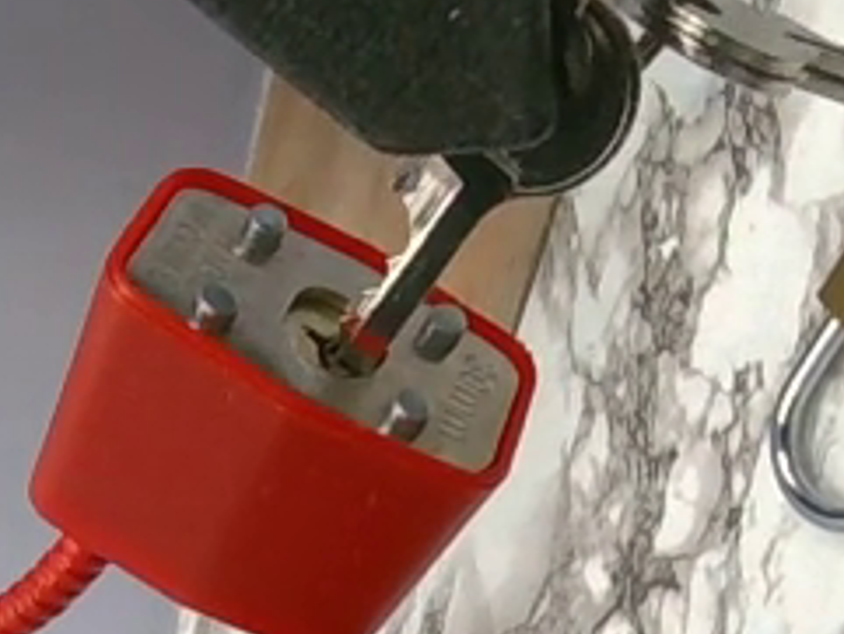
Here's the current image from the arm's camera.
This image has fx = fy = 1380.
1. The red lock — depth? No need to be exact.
I'd estimate 4 inches.
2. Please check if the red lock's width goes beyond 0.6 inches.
yes
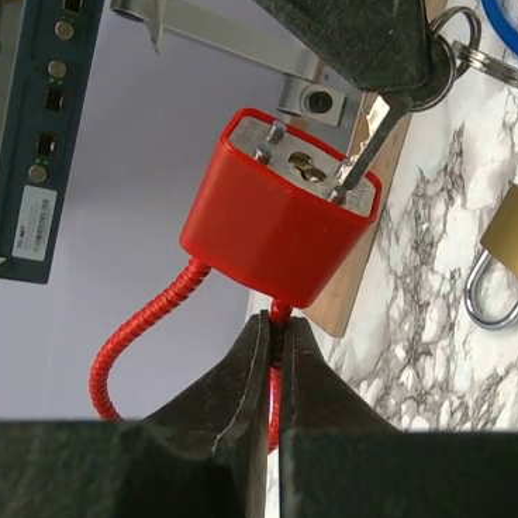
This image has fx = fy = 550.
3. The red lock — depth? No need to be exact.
I'd estimate 4 inches.
